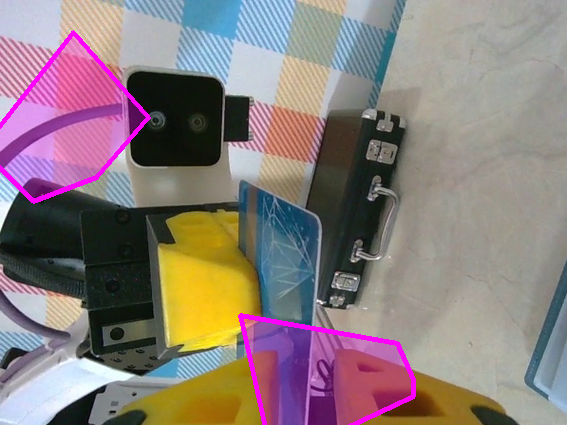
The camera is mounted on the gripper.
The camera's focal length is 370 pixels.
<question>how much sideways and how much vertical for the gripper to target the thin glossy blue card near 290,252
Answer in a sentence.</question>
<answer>Pointing the fingers straight at the thin glossy blue card near 290,252 calls for a shift of 0.4 cm to the left and 2.7 cm up.</answer>
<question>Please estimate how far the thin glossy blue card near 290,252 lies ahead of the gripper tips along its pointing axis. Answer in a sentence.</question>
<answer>Ignoring sideways offset, the thin glossy blue card near 290,252 is ahead of the fingertips along the gripper's axis by 1.2 cm.</answer>
